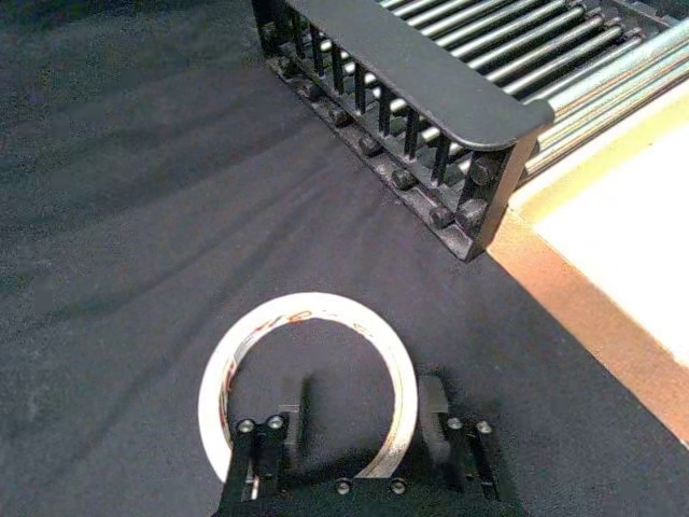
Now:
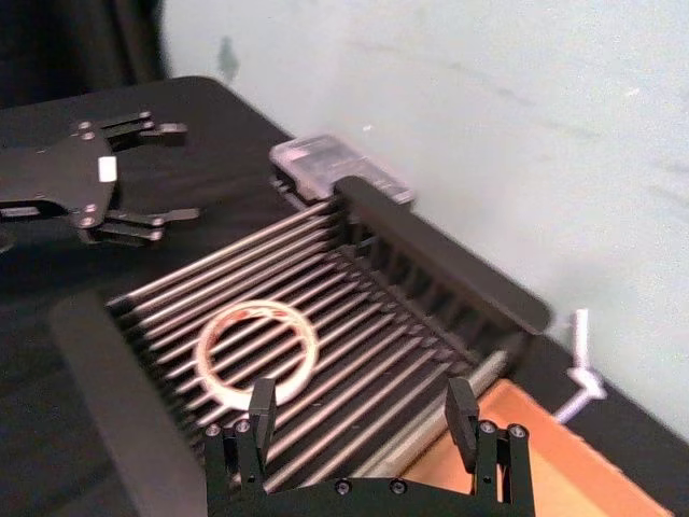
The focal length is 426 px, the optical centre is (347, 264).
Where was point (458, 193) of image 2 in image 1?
out of view
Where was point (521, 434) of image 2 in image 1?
on the gripper
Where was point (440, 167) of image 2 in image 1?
out of view
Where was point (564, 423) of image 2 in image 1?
out of view
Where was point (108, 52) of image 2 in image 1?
out of view
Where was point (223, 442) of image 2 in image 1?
on the gripper
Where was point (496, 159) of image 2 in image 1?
out of view
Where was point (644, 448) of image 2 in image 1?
out of view
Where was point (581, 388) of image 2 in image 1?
out of view
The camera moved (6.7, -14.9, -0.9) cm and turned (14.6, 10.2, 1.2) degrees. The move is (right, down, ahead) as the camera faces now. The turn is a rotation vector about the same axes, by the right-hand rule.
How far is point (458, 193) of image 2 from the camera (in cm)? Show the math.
Match in image 1: out of view, so can't triangulate
Estimated depth ≈ 42.1 cm
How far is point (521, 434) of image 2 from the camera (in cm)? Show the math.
Match in image 1: it moves with the camera, so can't triangulate
Estimated depth ≈ 15.0 cm
